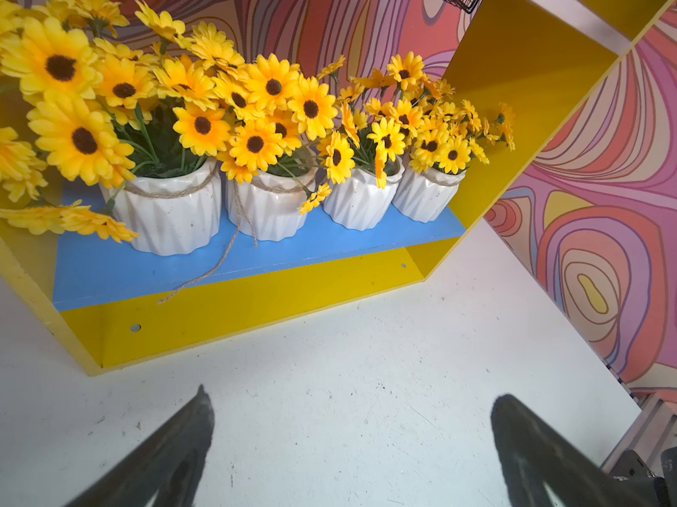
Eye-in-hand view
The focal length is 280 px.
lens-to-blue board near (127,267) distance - 25.3cm
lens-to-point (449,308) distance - 53.7cm
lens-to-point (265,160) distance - 21.6cm
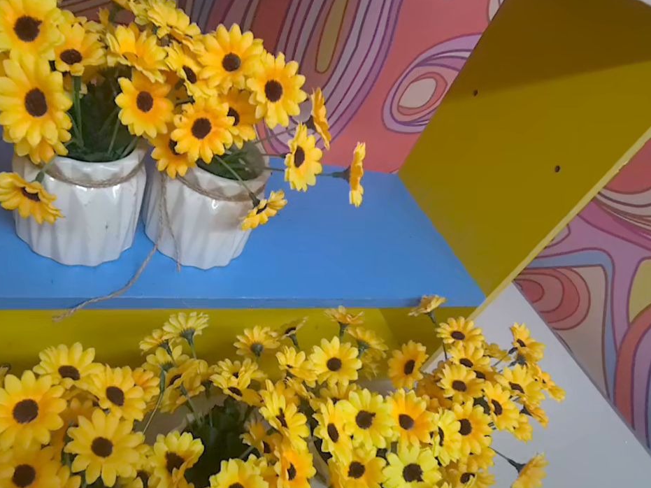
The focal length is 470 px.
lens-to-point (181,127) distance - 26.8cm
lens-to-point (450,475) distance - 37.4cm
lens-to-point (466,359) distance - 43.7cm
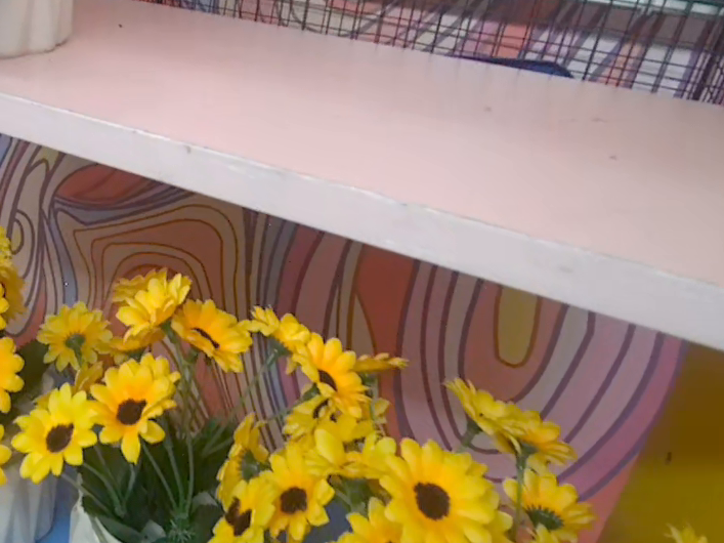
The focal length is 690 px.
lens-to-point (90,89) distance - 20.5cm
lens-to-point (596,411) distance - 62.9cm
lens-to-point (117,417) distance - 26.4cm
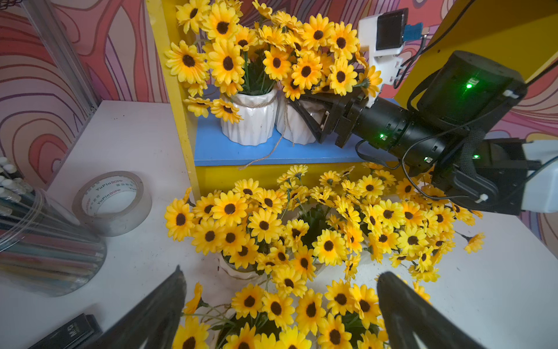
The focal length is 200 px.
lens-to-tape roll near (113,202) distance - 36.4cm
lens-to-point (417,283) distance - 21.4cm
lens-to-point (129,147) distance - 44.6cm
